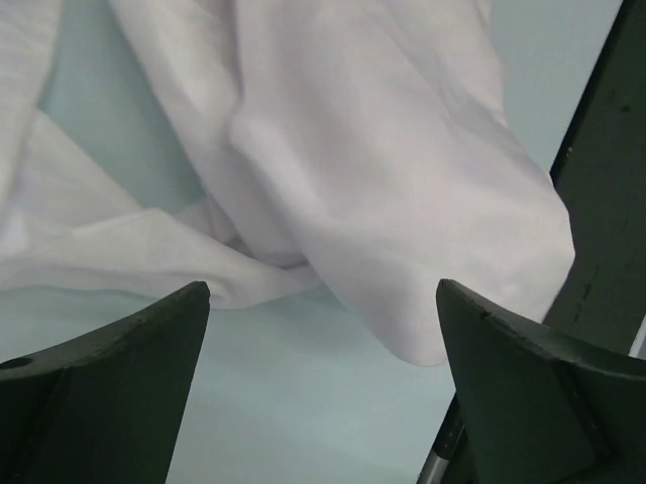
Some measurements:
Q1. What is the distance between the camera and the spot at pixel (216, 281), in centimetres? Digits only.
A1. 24.3

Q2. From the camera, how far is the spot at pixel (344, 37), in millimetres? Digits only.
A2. 177

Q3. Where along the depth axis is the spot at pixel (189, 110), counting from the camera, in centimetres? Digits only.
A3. 19.7

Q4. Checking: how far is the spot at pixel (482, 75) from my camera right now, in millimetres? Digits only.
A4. 219

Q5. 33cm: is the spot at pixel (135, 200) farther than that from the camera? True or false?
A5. False

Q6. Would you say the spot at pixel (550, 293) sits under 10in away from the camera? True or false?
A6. True

